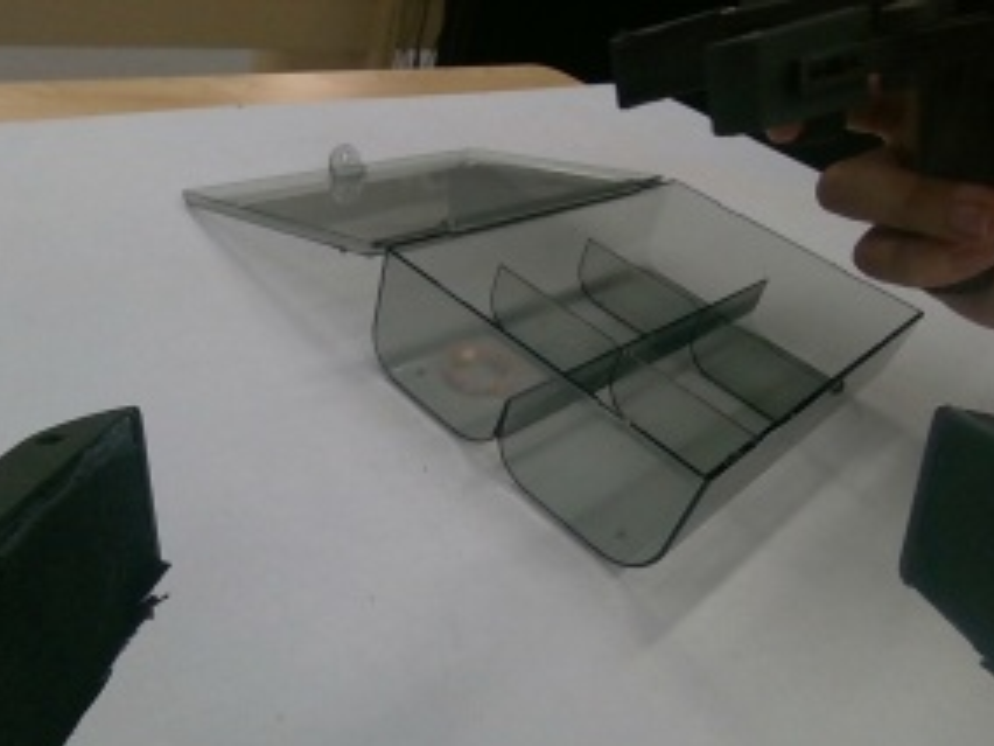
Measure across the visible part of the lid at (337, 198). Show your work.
Real size ≈ 16.5 cm
Edges: (187, 195), (582, 205)
Apparent size = √((582 − 187)² + (205 − 195)²) = 395 px
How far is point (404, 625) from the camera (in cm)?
18.9
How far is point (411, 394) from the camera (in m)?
0.260
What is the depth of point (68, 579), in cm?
6.8
